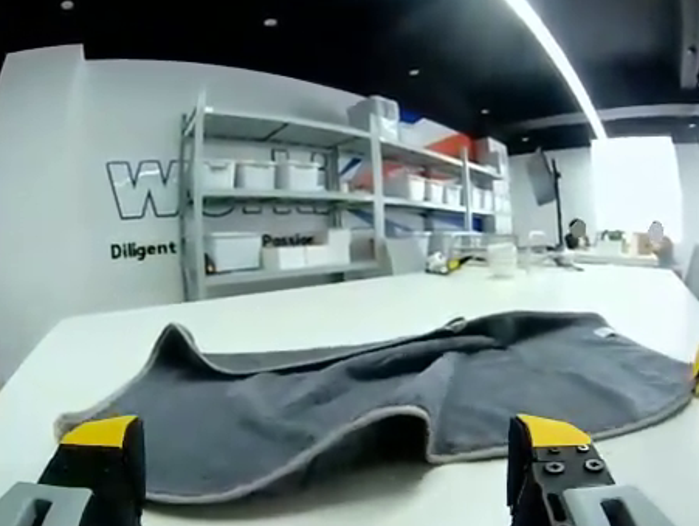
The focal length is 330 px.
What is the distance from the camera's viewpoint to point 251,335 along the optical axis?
54.0cm

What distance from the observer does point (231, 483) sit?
0.529 feet

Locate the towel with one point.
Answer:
[426,391]

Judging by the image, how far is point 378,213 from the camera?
2.736m

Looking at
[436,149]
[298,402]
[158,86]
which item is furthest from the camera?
[436,149]

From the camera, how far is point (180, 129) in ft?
7.400

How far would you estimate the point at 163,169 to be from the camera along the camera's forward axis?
86.41 inches

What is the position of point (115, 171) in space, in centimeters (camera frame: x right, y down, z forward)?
(-173.4, -71.5, 194.7)

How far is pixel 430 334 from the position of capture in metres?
0.390

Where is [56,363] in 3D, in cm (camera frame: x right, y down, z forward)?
(-43.9, 14.8, 33.1)

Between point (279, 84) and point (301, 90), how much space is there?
245 millimetres

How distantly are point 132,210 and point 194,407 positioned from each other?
2395 millimetres

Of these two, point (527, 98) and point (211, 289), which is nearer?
point (211, 289)

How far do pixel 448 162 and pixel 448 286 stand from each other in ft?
9.875

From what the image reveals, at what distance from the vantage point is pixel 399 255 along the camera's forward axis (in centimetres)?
273.8

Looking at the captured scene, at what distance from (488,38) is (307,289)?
9.613 ft

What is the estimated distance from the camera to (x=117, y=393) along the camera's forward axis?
0.254 m

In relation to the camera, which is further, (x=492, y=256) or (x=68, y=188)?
(x=68, y=188)
